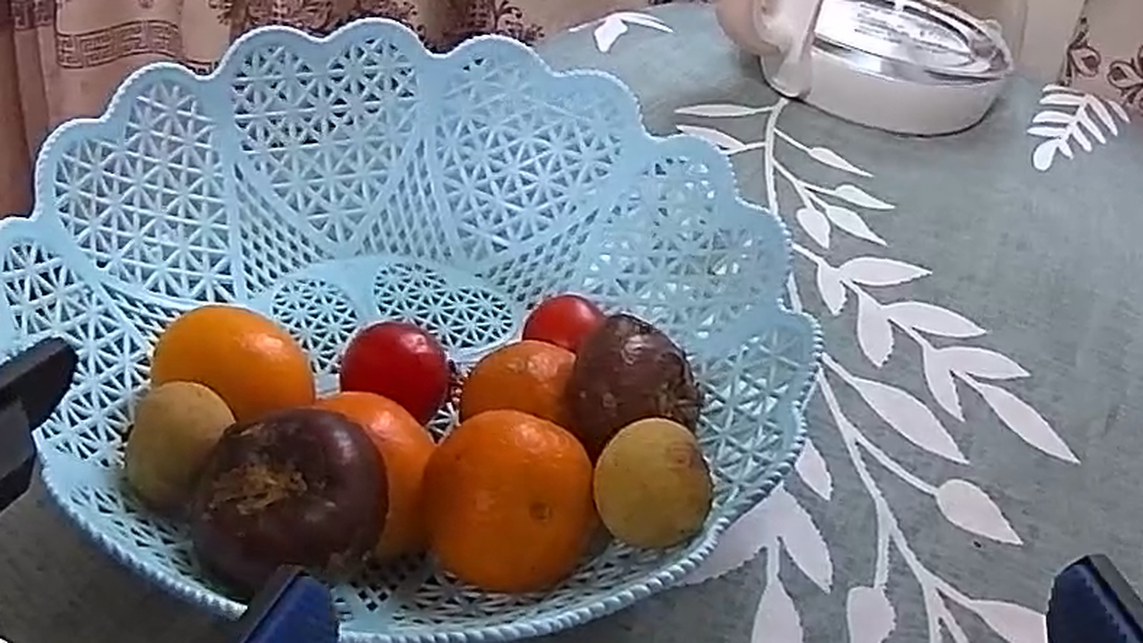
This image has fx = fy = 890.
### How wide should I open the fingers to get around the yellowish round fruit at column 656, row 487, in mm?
24 mm.

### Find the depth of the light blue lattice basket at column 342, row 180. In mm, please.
279 mm.

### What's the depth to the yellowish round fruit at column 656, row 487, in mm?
181 mm.

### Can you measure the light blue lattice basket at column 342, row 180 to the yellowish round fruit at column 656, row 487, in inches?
6.6 in.

